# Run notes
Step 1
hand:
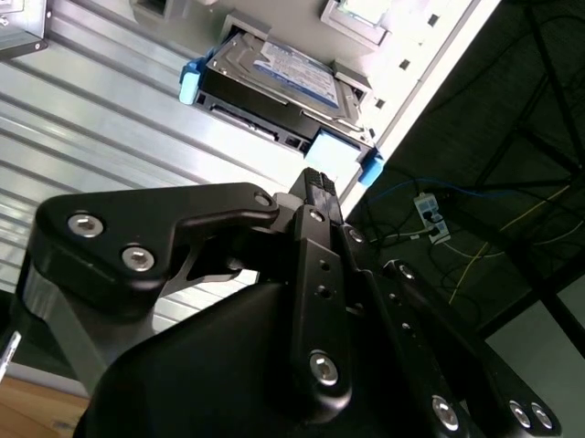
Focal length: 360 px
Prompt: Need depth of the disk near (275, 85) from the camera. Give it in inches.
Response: That's 8.0 inches.

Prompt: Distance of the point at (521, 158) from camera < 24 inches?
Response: no

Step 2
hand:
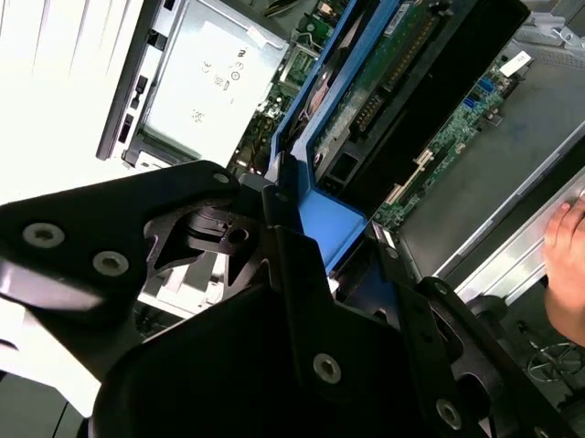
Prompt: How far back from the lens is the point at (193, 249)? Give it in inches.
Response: Close to 4.2 inches.

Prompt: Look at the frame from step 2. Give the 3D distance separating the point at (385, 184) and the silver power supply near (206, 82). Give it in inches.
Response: About 8.1 inches.

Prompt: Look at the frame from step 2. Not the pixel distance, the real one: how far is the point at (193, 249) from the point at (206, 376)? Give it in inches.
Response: That's roughly 2.0 inches.

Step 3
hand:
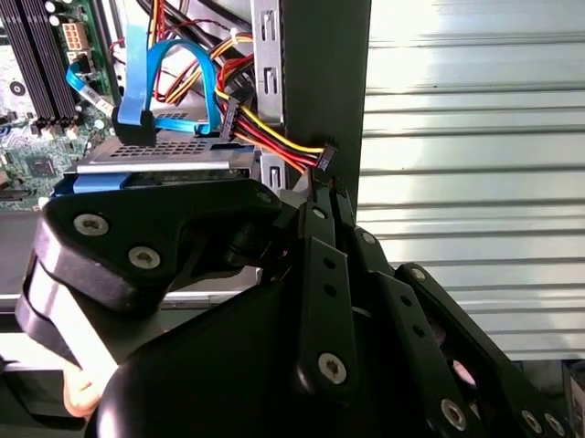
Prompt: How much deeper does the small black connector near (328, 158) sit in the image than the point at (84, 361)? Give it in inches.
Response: Roughly 3.6 inches farther from the camera.

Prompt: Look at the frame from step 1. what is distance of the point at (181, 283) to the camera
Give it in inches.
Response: Roughly 3.8 inches.

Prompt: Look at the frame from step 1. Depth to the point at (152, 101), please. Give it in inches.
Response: That's 13.8 inches.

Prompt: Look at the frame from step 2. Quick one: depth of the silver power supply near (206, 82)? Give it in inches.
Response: Estimated at 11.2 inches.

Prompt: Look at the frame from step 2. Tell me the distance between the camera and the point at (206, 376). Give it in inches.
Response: It's 2.4 inches away.

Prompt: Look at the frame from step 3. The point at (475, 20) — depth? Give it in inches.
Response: It's about 11.7 inches away.

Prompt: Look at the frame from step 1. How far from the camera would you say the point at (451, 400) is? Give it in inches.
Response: That's 2.8 inches.

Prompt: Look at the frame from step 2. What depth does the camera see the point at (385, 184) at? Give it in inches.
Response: 5.1 inches from the camera.

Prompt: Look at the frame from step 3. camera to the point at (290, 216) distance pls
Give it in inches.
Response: I'd say 4.9 inches.

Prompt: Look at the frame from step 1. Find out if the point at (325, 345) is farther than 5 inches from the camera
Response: no

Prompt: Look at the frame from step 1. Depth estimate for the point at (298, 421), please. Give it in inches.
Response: Its depth is about 2.4 inches.

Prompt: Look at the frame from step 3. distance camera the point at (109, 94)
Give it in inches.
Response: Looks like 12.3 inches.

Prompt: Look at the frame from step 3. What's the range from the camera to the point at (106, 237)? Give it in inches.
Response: Roughly 2.8 inches.

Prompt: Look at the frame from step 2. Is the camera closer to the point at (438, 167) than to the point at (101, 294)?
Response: no

